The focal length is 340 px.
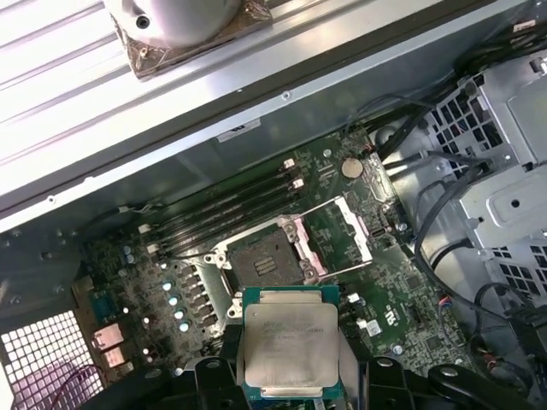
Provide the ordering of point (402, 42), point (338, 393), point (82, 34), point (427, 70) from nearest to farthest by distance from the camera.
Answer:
point (338, 393), point (402, 42), point (427, 70), point (82, 34)

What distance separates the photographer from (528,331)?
0.25 meters

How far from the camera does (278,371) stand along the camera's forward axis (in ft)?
0.50

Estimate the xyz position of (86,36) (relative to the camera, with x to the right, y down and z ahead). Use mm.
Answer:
(-202, -189, 367)

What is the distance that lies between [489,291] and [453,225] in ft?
0.24

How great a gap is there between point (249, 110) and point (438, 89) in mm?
231

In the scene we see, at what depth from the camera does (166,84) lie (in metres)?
0.36

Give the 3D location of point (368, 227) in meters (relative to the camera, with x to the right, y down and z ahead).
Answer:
(0.093, 0.018, 0.323)

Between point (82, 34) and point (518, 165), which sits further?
point (82, 34)

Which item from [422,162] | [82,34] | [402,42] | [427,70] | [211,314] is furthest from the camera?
[82,34]

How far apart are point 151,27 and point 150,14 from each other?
1.5cm

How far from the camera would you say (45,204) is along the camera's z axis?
7.09 inches

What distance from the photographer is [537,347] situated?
0.25m

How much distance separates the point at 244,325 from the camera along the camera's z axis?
0.511ft

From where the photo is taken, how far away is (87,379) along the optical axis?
0.27 metres

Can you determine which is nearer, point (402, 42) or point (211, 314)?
point (402, 42)

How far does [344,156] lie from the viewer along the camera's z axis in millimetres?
328

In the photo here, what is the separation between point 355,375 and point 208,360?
52mm

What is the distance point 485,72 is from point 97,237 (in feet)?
1.18

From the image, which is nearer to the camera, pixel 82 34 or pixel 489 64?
pixel 489 64

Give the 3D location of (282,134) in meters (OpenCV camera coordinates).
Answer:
(0.009, -0.060, 0.276)

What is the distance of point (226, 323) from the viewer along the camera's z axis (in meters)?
0.32

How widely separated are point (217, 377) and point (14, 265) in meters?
0.18
